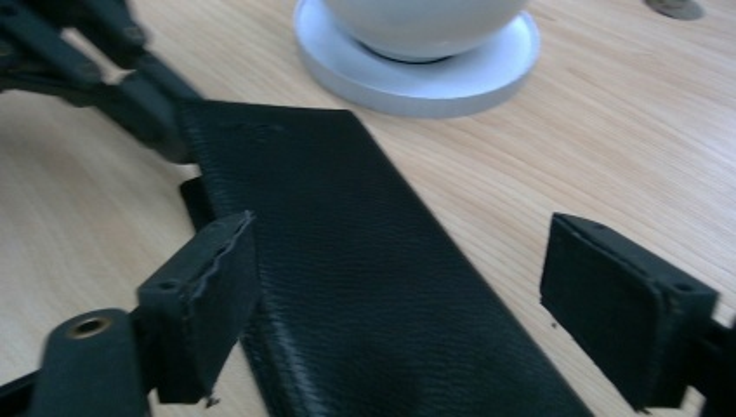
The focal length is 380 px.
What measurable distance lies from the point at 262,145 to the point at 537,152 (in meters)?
0.15

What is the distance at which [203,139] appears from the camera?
14.9 cm

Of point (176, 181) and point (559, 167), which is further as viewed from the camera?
point (559, 167)

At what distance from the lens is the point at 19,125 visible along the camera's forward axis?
20.5 centimetres

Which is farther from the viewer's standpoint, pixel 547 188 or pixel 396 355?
pixel 547 188

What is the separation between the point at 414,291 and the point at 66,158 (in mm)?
191

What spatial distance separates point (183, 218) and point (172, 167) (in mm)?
33

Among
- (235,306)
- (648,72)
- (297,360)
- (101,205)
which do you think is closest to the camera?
(235,306)

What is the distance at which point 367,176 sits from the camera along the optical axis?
6.60 inches

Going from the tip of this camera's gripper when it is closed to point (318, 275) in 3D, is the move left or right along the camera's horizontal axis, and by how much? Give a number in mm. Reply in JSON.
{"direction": "left", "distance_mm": 25}

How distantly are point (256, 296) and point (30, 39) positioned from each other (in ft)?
0.39

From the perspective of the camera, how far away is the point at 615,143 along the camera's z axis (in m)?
0.23

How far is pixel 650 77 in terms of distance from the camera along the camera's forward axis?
264mm

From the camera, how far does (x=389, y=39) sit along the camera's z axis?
0.655 ft

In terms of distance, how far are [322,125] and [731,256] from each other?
211 millimetres

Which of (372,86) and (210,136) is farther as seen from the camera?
(372,86)

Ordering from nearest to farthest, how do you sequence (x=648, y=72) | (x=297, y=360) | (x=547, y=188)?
(x=297, y=360), (x=547, y=188), (x=648, y=72)

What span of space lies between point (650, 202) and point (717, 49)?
0.621ft

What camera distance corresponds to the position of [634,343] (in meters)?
0.07

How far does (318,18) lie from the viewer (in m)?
0.26

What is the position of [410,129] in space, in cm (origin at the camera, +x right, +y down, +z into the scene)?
(2.5, -4.6, 22.1)

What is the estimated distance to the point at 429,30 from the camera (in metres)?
0.19

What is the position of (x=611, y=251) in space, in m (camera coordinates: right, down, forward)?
(0.047, 0.008, 0.072)

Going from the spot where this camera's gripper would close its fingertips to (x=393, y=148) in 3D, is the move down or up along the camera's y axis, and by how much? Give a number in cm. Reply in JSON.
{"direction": "up", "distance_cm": 4.0}

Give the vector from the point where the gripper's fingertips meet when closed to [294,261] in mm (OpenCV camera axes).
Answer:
(-33, 11, 13)

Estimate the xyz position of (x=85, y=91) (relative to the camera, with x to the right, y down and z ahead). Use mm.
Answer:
(-98, -41, 130)

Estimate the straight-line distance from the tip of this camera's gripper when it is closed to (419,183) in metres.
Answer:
0.09
